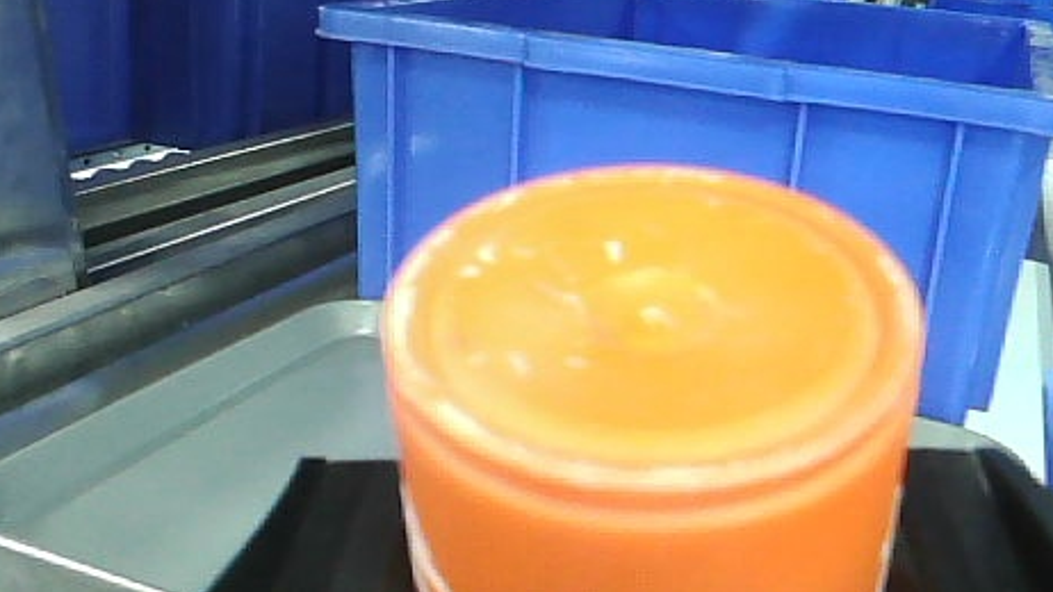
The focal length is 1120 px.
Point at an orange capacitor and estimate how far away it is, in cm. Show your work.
Pixel: (652, 395)
Endpoints: (402, 486), (901, 486)
Apparent size = 901 - 402 = 499 px
Physical size ~ 4.0 cm
Distance = focal length * physical size / apparent size = 1120 * 4.0 / 499 = 9.0 cm
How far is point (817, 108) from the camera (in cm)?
49.1
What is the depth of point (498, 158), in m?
0.55
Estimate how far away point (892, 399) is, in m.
0.09
